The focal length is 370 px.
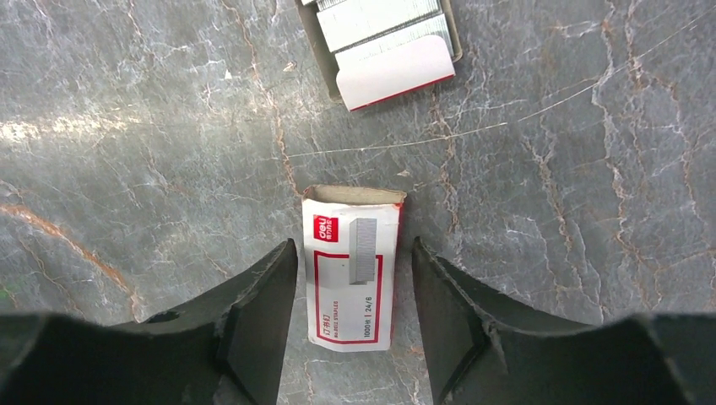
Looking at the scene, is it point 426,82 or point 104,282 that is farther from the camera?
point 104,282

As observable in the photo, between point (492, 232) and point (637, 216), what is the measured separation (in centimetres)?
5.1

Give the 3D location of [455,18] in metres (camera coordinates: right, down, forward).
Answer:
(0.032, -0.060, 0.118)

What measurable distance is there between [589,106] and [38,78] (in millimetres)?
211

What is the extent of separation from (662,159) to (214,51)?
0.534 feet

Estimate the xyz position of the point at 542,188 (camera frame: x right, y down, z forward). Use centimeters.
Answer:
(6.9, -0.6, 13.5)

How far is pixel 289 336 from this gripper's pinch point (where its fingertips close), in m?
0.069

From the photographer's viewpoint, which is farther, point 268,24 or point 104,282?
point 104,282

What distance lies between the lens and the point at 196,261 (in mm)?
174

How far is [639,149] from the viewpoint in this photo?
0.408 ft

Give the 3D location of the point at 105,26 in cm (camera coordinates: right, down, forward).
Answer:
(-9.5, -6.7, 13.6)

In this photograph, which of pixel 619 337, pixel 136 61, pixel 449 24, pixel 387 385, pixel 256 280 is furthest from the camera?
pixel 387 385

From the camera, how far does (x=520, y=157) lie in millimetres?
132

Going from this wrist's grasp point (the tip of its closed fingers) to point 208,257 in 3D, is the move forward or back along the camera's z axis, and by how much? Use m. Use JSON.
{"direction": "forward", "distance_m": 0.022}

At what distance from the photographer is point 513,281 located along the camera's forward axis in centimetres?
15.2

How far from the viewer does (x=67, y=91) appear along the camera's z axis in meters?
0.149

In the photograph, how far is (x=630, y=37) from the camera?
11.2cm

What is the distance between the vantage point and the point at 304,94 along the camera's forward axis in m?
0.135

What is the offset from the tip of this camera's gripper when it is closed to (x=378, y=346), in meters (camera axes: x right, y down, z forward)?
(0.011, 0.044, 0.005)

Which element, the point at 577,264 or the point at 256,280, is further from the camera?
the point at 577,264

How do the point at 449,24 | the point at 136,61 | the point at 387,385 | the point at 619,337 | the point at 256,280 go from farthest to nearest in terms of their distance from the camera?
the point at 387,385, the point at 136,61, the point at 449,24, the point at 256,280, the point at 619,337

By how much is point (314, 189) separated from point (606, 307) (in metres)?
0.130

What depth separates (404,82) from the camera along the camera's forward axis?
0.372 feet

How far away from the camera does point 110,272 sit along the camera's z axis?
18.5 centimetres

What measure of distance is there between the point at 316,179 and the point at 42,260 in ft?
0.522

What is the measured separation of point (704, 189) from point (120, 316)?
10.57 inches

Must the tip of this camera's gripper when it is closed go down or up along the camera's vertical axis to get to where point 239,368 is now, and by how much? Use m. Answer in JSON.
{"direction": "down", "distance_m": 0.020}
